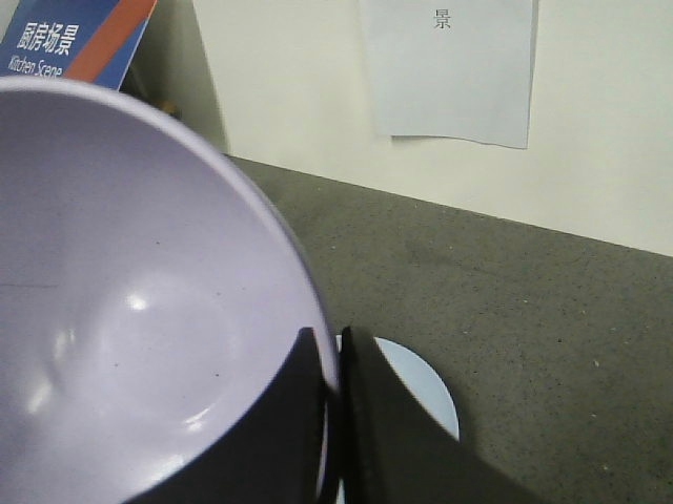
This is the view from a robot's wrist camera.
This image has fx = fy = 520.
(1) Order the spot at pixel (121, 169) and the spot at pixel (385, 164) by distance to the camera: which is closest?
Solution: The spot at pixel (121, 169).
(2) What is the depth value of the spot at pixel (490, 264)?
Solution: 0.657 metres.
(3) Tell me the distance from the viewpoint to the spot at pixel (516, 345).
Solution: 0.547 metres.
(4) What's the camera depth reading for the spot at pixel (210, 324)?
Solution: 0.156 metres.
(5) Depth reading at the spot at pixel (219, 255)?
Solution: 0.147 metres.
(6) Tell me the distance between the camera and the spot at pixel (29, 34).
Solution: 1.051 metres.
